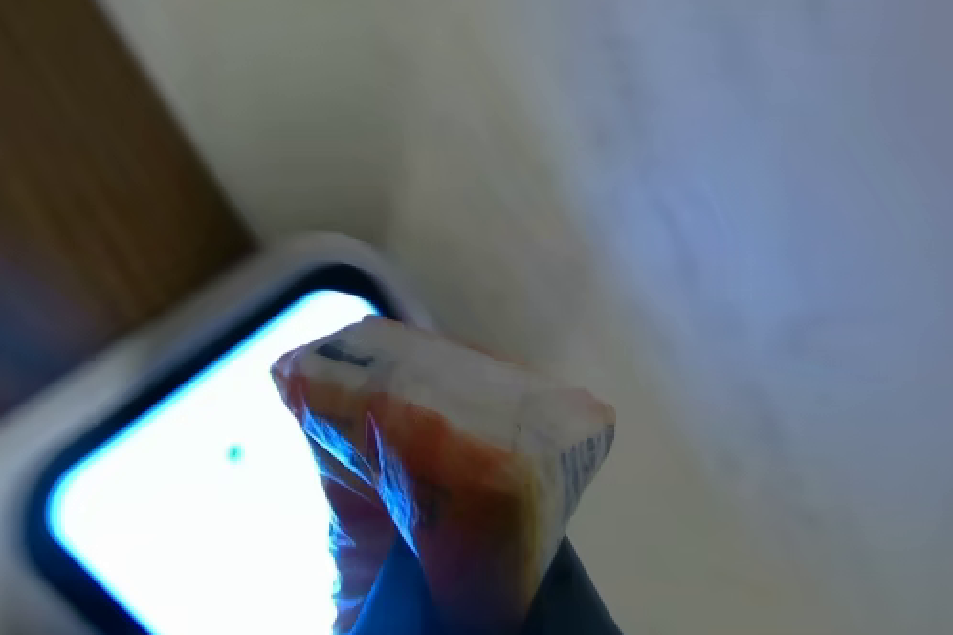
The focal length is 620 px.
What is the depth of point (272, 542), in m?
0.131
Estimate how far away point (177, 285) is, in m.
0.194
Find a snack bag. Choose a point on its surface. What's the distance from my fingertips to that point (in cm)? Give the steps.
Where the fingertips would meet: pixel (456, 564), depth ~ 9.5 cm
Snack bag: pixel (460, 444), depth ~ 7.6 cm
Ahead = object depth - fingertip depth = 7.6 - 9.5 = -1.9 cm
Right of the fingertips ~ 0.1 cm
Down from the fingertips ~ -2.2 cm
Distance = sqrt(ahead**2 + right**2 + down**2) = sqrt((-1.9)**2 + 0.1**2 + (-2.2)**2) = 2.9 cm
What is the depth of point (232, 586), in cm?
12.4
